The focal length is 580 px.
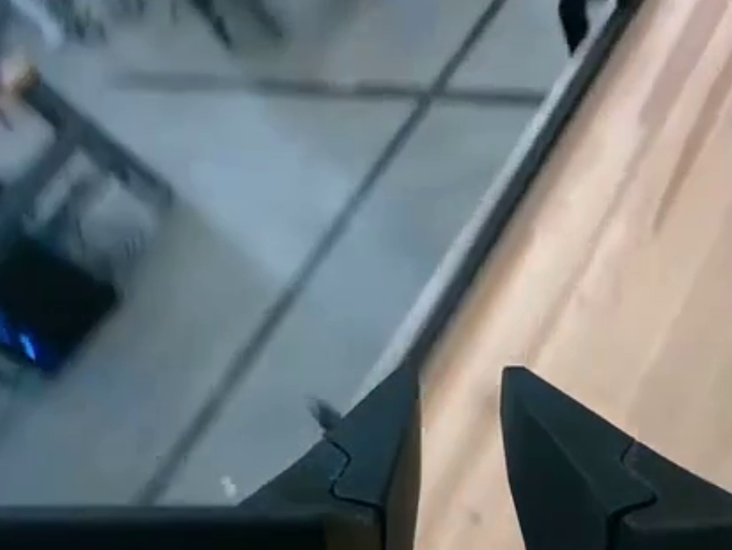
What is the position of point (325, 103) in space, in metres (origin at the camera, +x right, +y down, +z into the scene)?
(-0.191, -0.837, 2.875)

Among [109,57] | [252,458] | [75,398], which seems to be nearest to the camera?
[252,458]

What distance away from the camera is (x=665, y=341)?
0.444 m

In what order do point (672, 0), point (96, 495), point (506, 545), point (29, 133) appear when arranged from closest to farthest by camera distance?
1. point (506, 545)
2. point (672, 0)
3. point (96, 495)
4. point (29, 133)

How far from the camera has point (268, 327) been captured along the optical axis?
7.113 feet

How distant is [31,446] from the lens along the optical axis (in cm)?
256.0

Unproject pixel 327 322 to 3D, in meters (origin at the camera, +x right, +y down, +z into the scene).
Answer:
(-0.131, 0.165, 2.022)

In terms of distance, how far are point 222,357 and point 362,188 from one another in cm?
85.3

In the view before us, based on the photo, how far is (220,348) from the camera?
2251 mm

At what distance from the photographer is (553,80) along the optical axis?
2083 millimetres

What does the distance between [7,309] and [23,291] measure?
99 millimetres

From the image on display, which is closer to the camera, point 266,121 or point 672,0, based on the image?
point 672,0

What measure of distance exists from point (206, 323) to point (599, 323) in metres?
2.086

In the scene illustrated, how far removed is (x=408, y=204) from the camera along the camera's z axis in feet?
6.989

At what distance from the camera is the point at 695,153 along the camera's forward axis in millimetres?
525

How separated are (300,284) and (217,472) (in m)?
0.725

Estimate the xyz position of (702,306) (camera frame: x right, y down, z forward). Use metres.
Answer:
(0.275, 0.025, 0.443)

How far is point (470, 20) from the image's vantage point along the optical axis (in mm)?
2623

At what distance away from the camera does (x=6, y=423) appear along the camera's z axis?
2.767 meters

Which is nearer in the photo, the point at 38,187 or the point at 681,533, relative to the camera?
the point at 681,533

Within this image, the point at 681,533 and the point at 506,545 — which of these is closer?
the point at 681,533

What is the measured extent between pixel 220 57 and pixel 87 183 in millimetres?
1266

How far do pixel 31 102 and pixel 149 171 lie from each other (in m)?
0.596
